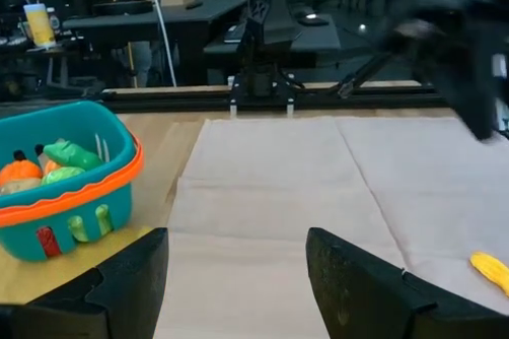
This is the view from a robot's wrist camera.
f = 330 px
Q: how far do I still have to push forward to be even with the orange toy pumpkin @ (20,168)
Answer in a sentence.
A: The orange toy pumpkin @ (20,168) is 0.294m ahead.
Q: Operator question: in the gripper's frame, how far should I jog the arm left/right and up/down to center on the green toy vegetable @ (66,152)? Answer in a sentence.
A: The alignment correction needed for the green toy vegetable @ (66,152) in gripper coordinates is 0.172m left and 0.035m down.
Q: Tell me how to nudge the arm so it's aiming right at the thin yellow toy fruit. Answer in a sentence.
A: Correction is 0.224m right and 0.101m down.
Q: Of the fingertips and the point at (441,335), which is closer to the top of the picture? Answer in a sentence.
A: The fingertips are closer to the top edge than the point at (441,335).
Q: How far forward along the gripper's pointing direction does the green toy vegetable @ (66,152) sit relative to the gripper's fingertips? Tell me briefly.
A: Approximately 0.261m.
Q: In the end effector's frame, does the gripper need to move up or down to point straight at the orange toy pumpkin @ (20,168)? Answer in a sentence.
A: For pointing at the orange toy pumpkin @ (20,168), the required vertical shift in the gripper's own frame is down.
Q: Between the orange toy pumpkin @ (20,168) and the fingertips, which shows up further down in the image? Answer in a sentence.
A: In the image, the fingertips appear further down.
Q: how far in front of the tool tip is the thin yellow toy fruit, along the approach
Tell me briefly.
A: The thin yellow toy fruit: 0.140m.
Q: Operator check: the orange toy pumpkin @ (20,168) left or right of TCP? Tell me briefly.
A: Hmm, left.
